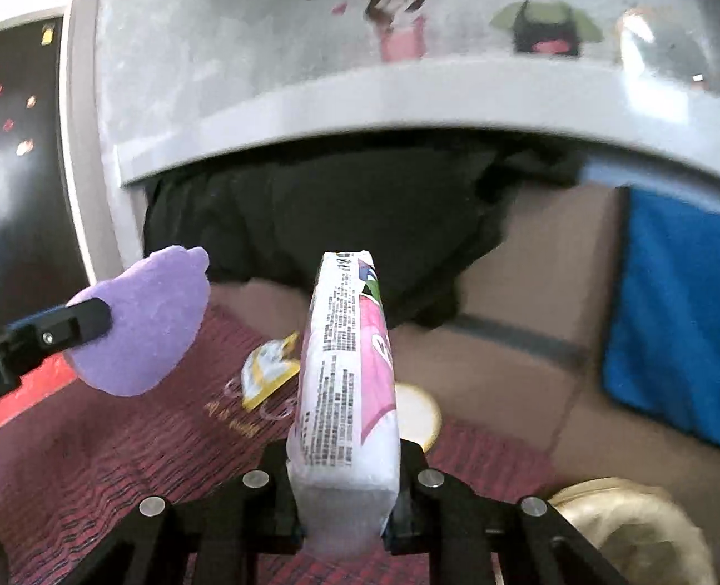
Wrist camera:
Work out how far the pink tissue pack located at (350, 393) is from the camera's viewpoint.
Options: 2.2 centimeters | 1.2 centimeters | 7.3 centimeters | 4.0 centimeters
7.3 centimeters
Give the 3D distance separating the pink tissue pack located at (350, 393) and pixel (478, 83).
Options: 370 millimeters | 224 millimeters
224 millimeters
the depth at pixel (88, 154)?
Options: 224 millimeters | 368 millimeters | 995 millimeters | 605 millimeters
605 millimeters
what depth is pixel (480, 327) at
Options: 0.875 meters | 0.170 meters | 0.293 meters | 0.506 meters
0.293 meters
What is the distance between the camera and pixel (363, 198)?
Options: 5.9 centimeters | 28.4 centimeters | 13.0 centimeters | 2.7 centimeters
28.4 centimeters
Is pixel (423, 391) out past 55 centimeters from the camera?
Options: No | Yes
No
